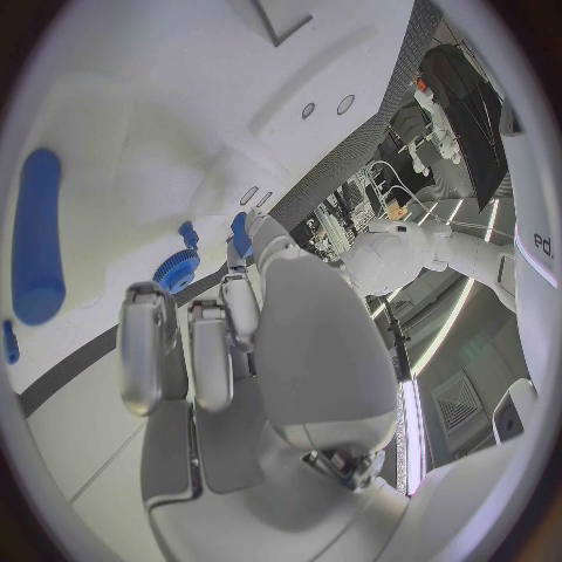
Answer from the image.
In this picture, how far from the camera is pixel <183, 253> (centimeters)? 16.1 centimeters
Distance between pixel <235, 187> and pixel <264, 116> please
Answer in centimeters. 6.3 centimeters
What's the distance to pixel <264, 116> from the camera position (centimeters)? 8.4 centimeters
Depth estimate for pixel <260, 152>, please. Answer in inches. 4.6 inches
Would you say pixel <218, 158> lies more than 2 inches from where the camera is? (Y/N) Y
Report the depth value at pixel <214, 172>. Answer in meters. 0.103 meters
